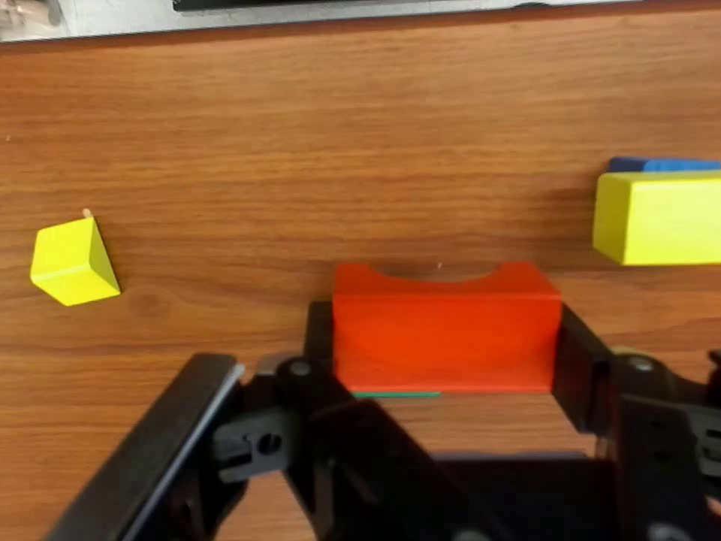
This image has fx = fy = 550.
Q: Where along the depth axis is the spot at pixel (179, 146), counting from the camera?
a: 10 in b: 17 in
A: a: 10 in
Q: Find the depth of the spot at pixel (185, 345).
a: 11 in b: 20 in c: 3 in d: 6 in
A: a: 11 in
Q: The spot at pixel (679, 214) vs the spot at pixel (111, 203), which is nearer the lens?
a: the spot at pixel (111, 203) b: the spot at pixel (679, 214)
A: b: the spot at pixel (679, 214)
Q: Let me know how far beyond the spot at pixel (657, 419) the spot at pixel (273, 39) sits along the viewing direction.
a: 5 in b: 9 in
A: a: 5 in
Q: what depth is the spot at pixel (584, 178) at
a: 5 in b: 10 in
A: b: 10 in
